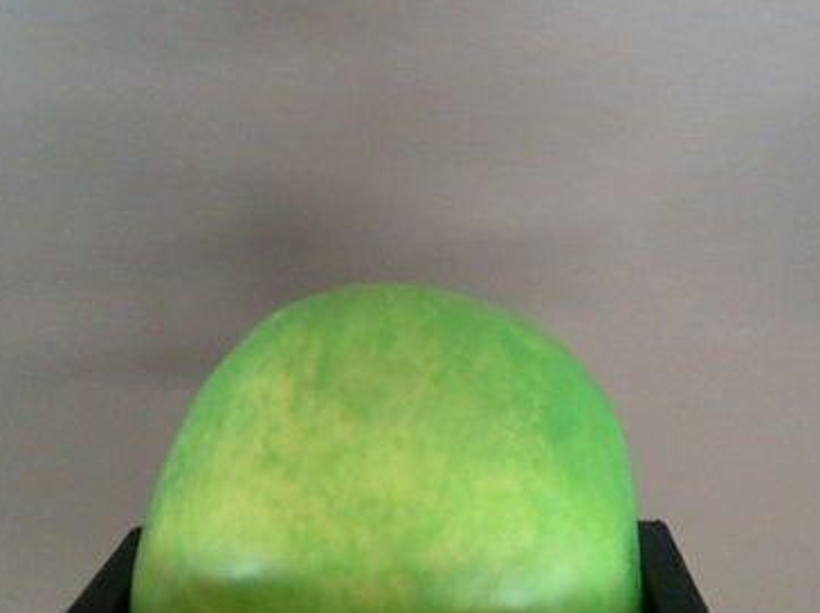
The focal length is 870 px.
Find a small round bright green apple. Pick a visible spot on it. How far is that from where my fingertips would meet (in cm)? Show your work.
Where the fingertips would meet: at (399, 549), depth ≈ 16.4 cm
Small round bright green apple: at (389, 575), depth ≈ 10.4 cm
Forward = object depth - fingertip depth = 10.4 - 16.4 = -6.0 cm
Right of the fingertips ≈ 0.3 cm
Down from the fingertips ≈ -1.8 cm
Total distance = √(forward² + right² + down²) = √((-6.0)² + 0.3² + (-1.8)²) = 6.3 cm
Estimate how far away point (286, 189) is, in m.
0.310
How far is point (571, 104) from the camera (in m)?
0.294
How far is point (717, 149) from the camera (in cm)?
29.8
